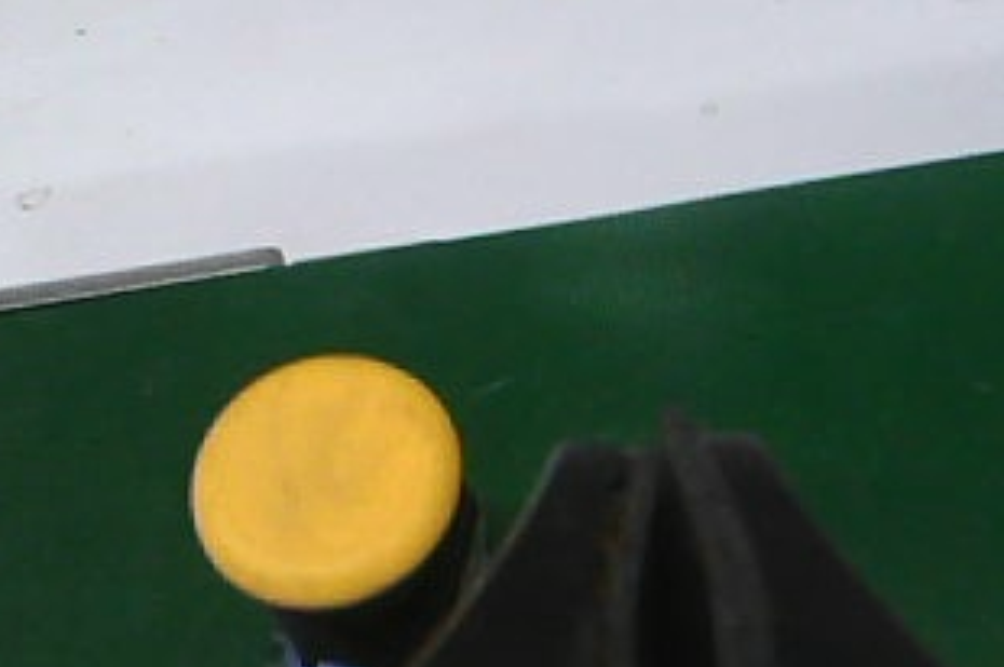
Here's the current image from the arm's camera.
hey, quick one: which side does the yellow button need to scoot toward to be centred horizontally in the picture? Right
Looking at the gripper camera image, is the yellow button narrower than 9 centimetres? Yes
